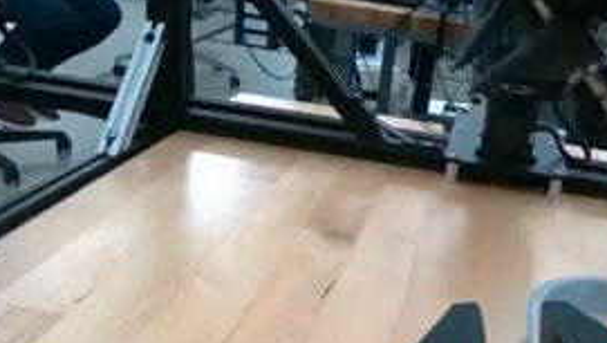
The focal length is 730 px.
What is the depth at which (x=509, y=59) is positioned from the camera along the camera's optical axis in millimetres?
443

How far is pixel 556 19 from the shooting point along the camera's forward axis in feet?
1.435

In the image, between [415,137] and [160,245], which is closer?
[160,245]

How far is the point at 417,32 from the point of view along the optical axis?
229.5 cm

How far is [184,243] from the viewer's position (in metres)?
0.565

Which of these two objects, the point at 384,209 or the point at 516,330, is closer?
the point at 516,330

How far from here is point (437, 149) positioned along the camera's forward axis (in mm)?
768

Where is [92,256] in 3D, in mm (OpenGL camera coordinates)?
(-141, -60, -536)

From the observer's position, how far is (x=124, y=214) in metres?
0.606

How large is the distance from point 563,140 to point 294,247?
430 mm

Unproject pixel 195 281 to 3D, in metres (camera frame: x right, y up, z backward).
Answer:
(-0.070, -0.075, -0.509)

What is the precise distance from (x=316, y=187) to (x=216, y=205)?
10.5 centimetres

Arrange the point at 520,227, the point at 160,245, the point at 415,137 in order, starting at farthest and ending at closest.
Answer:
the point at 415,137 → the point at 520,227 → the point at 160,245

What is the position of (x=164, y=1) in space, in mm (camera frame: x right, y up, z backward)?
(-137, 175, -806)

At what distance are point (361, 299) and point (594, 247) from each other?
24.4cm

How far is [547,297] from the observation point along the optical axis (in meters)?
0.481

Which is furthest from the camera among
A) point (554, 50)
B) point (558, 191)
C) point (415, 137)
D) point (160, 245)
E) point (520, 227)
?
point (415, 137)

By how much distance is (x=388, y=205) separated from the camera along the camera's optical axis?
66.9cm

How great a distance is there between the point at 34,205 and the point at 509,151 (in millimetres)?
451

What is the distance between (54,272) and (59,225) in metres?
0.078

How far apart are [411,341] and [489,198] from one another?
291 millimetres

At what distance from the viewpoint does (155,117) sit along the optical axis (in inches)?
32.40
